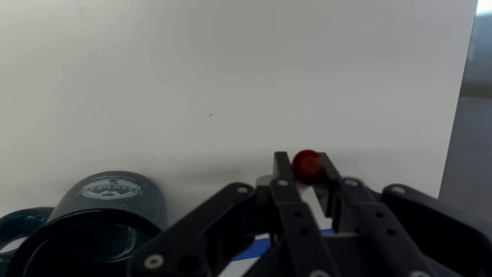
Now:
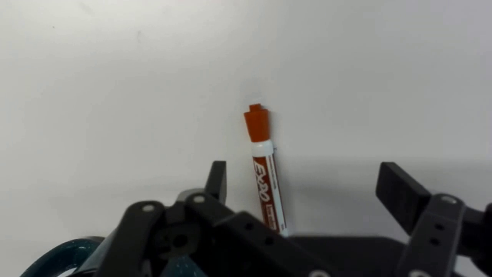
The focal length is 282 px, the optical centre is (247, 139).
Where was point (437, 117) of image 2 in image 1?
[325, 93]
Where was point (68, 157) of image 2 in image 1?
[4, 131]
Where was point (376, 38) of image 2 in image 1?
[286, 33]
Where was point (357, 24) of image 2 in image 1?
[272, 21]
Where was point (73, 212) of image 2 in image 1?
[11, 187]
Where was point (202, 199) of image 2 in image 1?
on the gripper
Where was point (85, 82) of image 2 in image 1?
[24, 55]
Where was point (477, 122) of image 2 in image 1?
[349, 97]
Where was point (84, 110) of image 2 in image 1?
[24, 83]
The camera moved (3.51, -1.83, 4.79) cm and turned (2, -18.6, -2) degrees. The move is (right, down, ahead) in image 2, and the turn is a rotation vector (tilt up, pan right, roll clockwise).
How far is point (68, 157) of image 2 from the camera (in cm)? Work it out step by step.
Same point in image 1: (4, 131)
Lens distortion: small
With the camera's turn undone = (4, 131) rotated by (-2, 18.6, 2) degrees = (132, 136)
Shift in x = 132 - 68 = 64 px
Pixels from centre = 132 - 247 = -115 px
Depth = (focal length * move right - pixels from centre * move ahead) / shift = (282 * 3.51 - (-115) * 4.79) / 64 = (989.82 - (-550.85)) / 64 = 1540.67 / 64 = 24.1 cm
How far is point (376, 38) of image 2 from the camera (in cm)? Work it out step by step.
Same point in image 1: (286, 33)
Lens distortion: small
With the camera's turn undone = (286, 33) rotated by (-2, 18.6, 2) degrees = (390, 37)
Shift in x = 390 - 376 = 14 px
Pixels from centre = 390 - 247 = 143 px
Depth = (focal length * move right - pixels from centre * move ahead) / shift = (282 * 3.51 - 143 * 4.79) / 14 = (989.82 - 684.97) / 14 = 304.85 / 14 = 21.8 cm
